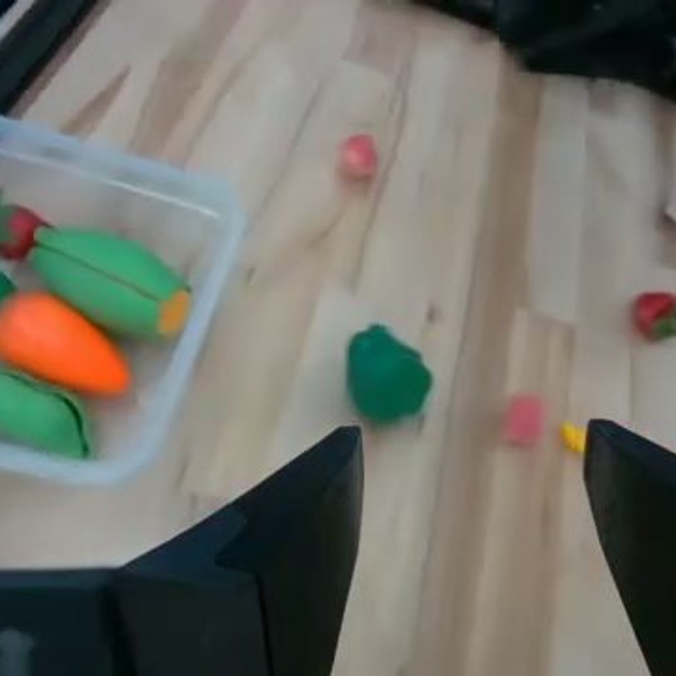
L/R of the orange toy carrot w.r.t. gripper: left
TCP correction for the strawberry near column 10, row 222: left by 229 mm, up by 6 mm
